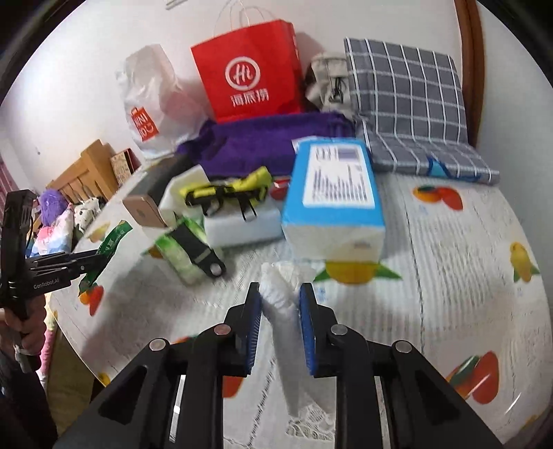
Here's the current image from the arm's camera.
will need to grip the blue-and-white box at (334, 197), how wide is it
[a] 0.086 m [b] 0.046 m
[a] 0.086 m
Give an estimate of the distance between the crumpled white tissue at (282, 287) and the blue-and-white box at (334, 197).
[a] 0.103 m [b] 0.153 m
[a] 0.103 m
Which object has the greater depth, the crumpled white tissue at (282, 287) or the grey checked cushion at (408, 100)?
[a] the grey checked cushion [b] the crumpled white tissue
[a] the grey checked cushion
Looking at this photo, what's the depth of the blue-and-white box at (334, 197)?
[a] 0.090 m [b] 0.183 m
[b] 0.183 m
